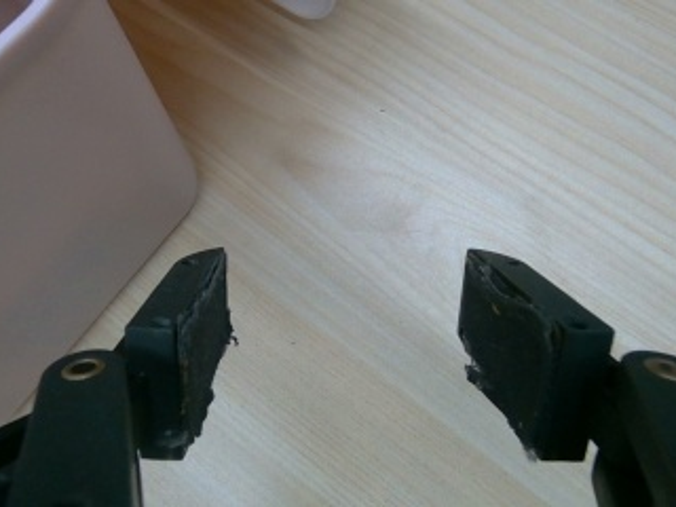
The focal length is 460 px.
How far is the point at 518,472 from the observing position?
0.609 ft

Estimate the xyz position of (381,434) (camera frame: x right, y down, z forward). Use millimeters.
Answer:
(17, 73, 187)

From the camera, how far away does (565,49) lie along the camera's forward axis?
9.15 inches

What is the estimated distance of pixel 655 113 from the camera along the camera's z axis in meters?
0.226

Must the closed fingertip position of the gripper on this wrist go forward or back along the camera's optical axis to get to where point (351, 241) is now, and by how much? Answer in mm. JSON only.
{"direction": "forward", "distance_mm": 92}

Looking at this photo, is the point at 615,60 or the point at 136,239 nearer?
the point at 136,239

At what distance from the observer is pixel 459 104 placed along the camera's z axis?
0.731ft

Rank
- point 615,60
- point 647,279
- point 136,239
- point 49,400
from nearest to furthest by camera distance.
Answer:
point 49,400 < point 136,239 < point 647,279 < point 615,60

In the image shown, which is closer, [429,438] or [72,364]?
[72,364]

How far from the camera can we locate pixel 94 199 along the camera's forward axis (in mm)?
135

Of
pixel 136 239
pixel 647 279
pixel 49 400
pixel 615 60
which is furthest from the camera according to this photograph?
pixel 615 60

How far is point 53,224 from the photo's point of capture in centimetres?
12.5

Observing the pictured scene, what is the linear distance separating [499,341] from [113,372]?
2.65 inches

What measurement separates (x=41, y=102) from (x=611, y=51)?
25.0cm

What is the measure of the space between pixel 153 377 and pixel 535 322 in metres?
0.062

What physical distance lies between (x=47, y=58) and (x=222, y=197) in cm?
11.8

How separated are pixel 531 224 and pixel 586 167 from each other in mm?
39

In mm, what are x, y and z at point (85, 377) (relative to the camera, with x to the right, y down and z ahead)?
(-36, 18, 63)

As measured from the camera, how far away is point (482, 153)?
8.56 inches

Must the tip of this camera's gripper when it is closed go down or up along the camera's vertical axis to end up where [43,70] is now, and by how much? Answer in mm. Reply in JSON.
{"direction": "up", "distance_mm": 45}

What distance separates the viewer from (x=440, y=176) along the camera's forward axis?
0.214 meters

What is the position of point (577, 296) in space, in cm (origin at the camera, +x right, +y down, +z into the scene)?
(10.2, 1.9, 20.3)

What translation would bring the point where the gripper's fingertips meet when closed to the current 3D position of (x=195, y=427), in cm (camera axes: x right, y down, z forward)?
(-2.5, 2.4, -3.5)

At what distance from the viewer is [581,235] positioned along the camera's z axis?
210 mm

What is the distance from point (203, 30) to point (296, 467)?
210 millimetres

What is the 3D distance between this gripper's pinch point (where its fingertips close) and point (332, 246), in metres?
0.092

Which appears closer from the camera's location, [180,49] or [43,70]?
[43,70]
